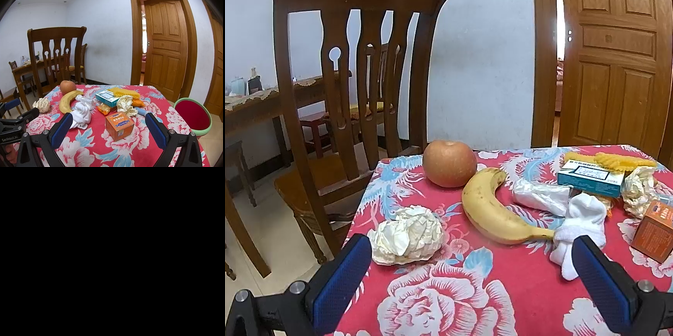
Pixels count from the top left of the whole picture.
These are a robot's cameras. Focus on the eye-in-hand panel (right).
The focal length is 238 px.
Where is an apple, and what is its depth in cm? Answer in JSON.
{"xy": [450, 163], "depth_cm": 30.7}
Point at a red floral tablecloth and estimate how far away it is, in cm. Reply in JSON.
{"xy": [453, 314], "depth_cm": 16.0}
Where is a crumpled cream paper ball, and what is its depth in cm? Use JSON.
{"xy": [407, 235], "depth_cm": 18.6}
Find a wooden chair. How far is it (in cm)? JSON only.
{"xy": [367, 77], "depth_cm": 43.1}
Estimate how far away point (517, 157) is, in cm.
43.5
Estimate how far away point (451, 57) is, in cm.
140.6
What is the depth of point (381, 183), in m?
0.346
